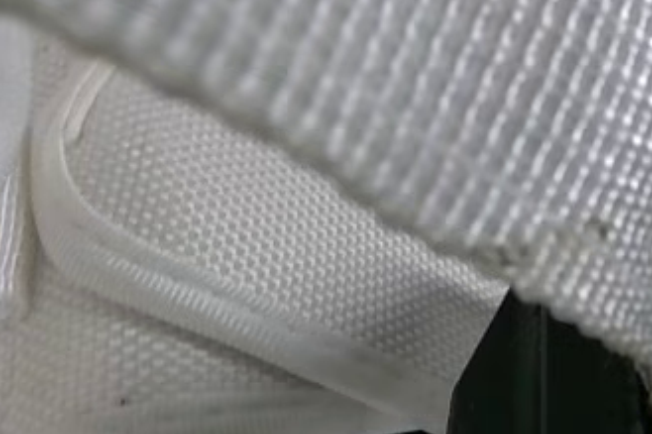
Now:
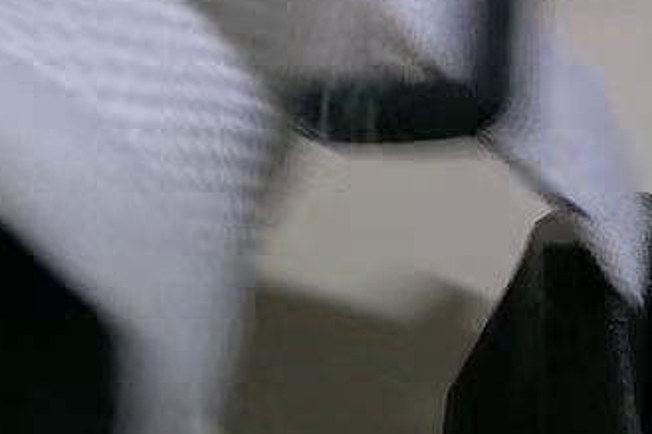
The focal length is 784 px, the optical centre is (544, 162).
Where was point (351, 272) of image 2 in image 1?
hidden
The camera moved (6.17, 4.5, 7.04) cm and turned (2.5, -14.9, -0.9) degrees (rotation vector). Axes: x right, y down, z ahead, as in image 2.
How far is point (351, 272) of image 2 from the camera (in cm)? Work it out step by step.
Match in image 1: hidden, so can't triangulate
Depth by eye ~ 11.1 cm
